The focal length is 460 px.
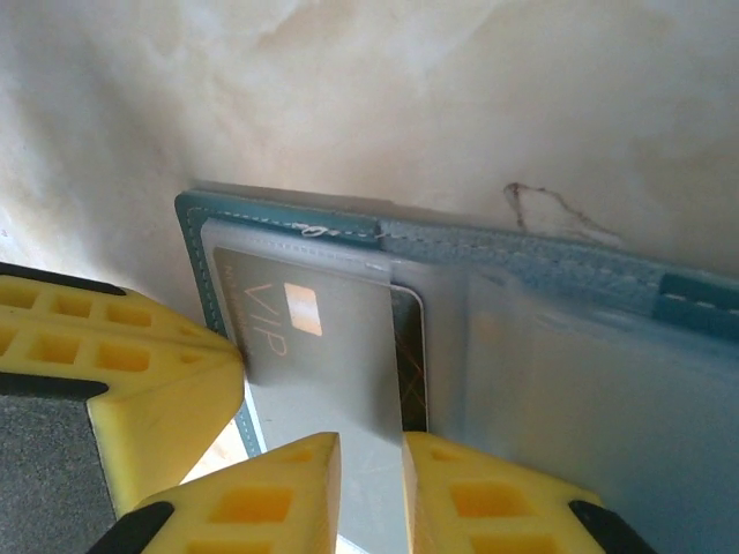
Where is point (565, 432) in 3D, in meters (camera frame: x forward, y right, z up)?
(0.073, 0.032, -0.024)

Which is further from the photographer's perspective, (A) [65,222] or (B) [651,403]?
(A) [65,222]

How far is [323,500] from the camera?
2.70 inches

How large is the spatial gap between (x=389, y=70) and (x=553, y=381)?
0.176 ft

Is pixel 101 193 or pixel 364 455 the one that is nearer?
pixel 364 455

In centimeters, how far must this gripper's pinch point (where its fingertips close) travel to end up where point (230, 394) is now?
4.0

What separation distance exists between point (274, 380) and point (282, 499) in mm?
45

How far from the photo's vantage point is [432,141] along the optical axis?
0.07 m

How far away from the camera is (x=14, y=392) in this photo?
0.07 m

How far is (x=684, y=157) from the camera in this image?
53mm

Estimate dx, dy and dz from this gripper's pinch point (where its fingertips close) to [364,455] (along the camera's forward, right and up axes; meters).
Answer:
(0.012, -0.002, -0.005)

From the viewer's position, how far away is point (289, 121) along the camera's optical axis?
0.08 meters

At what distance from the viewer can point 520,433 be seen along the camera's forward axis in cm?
7.8

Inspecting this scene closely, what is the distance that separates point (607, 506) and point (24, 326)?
0.11m

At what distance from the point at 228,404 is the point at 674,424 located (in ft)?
0.30

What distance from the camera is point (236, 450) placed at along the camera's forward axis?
0.531 feet

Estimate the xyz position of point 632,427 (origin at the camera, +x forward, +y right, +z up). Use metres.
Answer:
(0.066, 0.039, -0.021)

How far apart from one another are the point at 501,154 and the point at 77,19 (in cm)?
10.4

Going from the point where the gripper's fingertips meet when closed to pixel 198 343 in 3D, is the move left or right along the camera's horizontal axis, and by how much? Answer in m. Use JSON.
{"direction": "left", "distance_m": 0.042}

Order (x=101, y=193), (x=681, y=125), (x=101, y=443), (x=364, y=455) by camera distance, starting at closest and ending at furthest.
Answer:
(x=681, y=125)
(x=101, y=443)
(x=364, y=455)
(x=101, y=193)

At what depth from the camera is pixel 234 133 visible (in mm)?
92

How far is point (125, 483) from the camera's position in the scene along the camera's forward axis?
0.09 metres

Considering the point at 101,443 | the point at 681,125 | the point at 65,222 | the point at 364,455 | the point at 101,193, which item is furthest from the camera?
the point at 65,222

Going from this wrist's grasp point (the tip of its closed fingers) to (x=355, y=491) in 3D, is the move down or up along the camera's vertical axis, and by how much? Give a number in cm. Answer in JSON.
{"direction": "down", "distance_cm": 1.8}

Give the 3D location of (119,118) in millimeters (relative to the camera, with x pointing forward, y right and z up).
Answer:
(112, -62, 41)

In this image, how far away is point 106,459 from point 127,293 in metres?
0.05

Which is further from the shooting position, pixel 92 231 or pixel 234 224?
pixel 92 231
